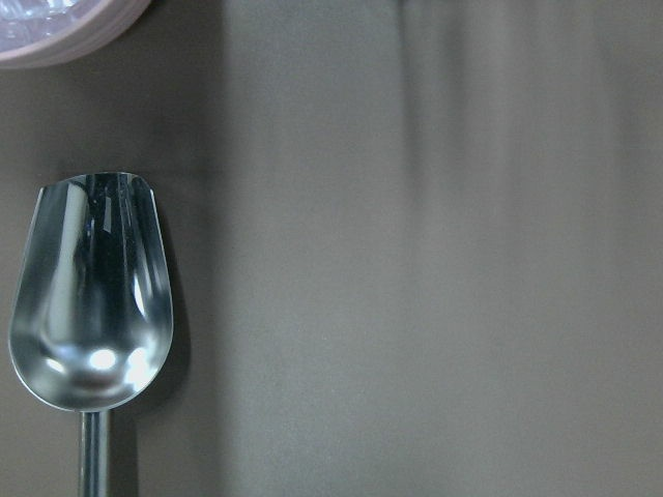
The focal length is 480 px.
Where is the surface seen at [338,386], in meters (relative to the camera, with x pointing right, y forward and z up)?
(0.004, 0.337, -0.099)

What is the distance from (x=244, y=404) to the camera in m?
0.335

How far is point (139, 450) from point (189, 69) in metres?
0.263

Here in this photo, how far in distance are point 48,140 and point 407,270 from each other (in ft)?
0.836

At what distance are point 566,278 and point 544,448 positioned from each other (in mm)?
126

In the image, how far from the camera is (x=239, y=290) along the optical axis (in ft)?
1.077

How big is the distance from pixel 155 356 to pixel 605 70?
354 millimetres

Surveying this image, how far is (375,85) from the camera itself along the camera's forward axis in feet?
1.054

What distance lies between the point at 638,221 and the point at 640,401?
0.132 metres

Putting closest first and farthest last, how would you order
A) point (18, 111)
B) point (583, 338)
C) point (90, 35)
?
point (90, 35) → point (18, 111) → point (583, 338)

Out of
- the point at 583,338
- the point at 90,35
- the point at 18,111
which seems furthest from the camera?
the point at 583,338

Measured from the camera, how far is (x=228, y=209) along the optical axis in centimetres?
32.3

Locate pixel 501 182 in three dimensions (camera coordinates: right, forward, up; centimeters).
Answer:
(11.7, 33.1, 4.4)

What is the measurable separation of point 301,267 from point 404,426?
0.445 feet

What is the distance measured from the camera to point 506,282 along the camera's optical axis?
1.105 ft

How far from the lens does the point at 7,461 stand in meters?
0.330

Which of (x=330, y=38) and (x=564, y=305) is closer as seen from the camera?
(x=330, y=38)

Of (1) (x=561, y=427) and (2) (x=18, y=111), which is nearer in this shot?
(2) (x=18, y=111)

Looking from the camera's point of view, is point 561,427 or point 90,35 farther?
point 561,427

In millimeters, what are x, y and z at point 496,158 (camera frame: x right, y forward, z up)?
(113, 329, 61)

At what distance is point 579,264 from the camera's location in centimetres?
33.8

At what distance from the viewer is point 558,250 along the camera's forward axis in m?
0.337

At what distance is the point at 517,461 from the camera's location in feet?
1.143
